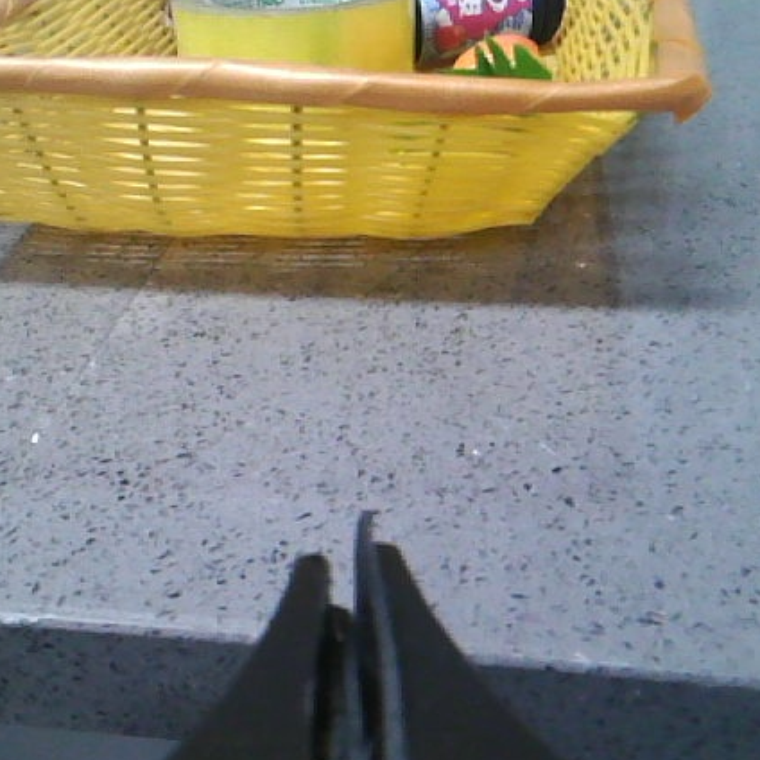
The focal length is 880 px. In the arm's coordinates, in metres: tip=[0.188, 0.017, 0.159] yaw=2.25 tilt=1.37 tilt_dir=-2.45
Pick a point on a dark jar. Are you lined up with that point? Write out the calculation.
Dark jar: pixel (483, 4)
Where the gripper would land if lowered vertically: below the image
Error right in the image ≈ 0.073 m
Error up in the image ≈ 0.398 m
Image right, in the arm's axes = (cos(yaw), sin(yaw)) = (cos(2.25), sin(2.25)) = (-0.628, 0.778)
Image up, in the arm's axes = (-sin(yaw), cos(yaw)) = (-0.778, -0.628)
Move = error right × image right + error up × image up = 0.073 × (-0.628, 0.778) + 0.398 × (-0.778, -0.628) = (-0.355, -0.193) m
Goal = tip + move = (0.188, 0.017) + (-0.355, -0.193) = (-0.167, -0.176) m
Length of the move = √((-0.355)² + (-0.193)²) = 0.404 m
Lined up (within 0.02 m)? 0.404 ≥ 0.02, so no
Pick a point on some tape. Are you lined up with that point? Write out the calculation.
Tape: pixel (294, 22)
Where the gripper would land if lowered vertically: below the image
Error right in the image ≈ -0.017 m
Error up in the image ≈ 0.304 m
Image right, in the arm's axes = (cos(yaw), sin(yaw)) = (cos(2.25), sin(2.25)) = (-0.628, 0.778)
Image up, in the arm's axes = (-sin(yaw), cos(yaw)) = (-0.778, -0.628)
Move = error right × image right + error up × image up = -0.017 × (-0.628, 0.778) + 0.304 × (-0.778, -0.628) = (-0.226, -0.204) m
Goal = tip + move = (0.188, 0.017) + (-0.226, -0.204) = (-0.038, -0.187) m
Length of the move = √((-0.226)² + (-0.204)²) = 0.304 m
Lined up (within 0.02 m)? 0.304 ≥ 0.02, so no
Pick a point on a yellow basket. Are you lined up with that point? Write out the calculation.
Yellow basket: pixel (215, 138)
Where the gripper would land if lowered vertically: below the image
Error right in the image ≈ -0.038 m
Error up in the image ≈ 0.181 m
Image right, in the arm's axes = (cos(yaw), sin(yaw)) = (cos(2.25), sin(2.25)) = (-0.628, 0.778)
Image up, in the arm's axes = (-sin(yaw), cos(yaw)) = (-0.778, -0.628)
Move = error right × image right + error up × image up = -0.038 × (-0.628, 0.778) + 0.181 × (-0.778, -0.628) = (-0.117, -0.143) m
Goal = tip + move = (0.188, 0.017) + (-0.117, -0.143) = (0.071, -0.126) m
Length of the move = √((-0.117)² + (-0.143)²) = 0.185 m
Lined up (within 0.02 m)? 0.185 ≥ 0.02, so no
